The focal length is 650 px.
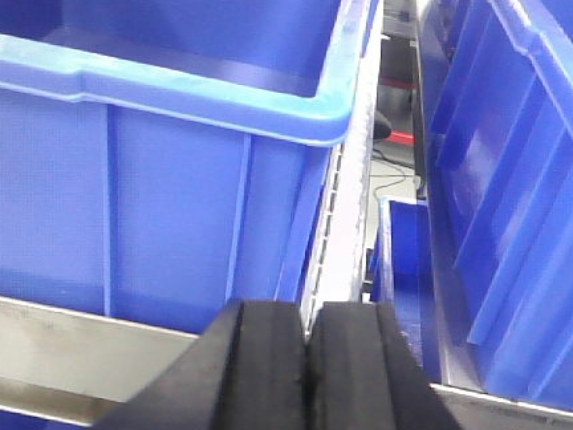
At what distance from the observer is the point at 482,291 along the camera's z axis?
39.6 cm

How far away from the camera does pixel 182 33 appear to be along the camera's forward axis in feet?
2.360

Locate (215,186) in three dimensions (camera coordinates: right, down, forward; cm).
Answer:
(-3.4, -1.4, 31.7)

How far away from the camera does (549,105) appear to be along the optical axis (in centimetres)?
32.7

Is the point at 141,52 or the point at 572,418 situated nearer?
the point at 572,418

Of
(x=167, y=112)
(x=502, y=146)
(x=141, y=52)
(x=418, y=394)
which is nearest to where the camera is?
(x=418, y=394)

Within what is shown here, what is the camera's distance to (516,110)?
385mm

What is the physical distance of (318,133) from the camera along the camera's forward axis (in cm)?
27.9

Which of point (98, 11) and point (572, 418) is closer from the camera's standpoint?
point (572, 418)

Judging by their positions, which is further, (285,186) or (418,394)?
(285,186)

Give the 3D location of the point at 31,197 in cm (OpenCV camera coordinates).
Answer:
(-12.8, -0.9, 33.2)

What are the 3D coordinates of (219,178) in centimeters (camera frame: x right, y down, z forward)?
(-3.2, -1.8, 31.4)

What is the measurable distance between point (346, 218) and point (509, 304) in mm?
157

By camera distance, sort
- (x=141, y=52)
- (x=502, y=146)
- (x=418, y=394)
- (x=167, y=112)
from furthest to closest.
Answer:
(x=141, y=52) → (x=502, y=146) → (x=167, y=112) → (x=418, y=394)

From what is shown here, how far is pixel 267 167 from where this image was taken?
308mm

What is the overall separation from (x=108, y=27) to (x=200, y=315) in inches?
18.59

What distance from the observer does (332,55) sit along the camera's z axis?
1.092 feet

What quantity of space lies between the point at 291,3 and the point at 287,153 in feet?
1.384

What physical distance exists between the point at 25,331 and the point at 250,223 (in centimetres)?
15.7

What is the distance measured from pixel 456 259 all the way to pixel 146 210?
0.233 metres

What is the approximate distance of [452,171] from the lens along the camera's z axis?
54.3 centimetres

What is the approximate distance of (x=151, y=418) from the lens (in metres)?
0.081

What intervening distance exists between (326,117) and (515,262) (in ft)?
0.454
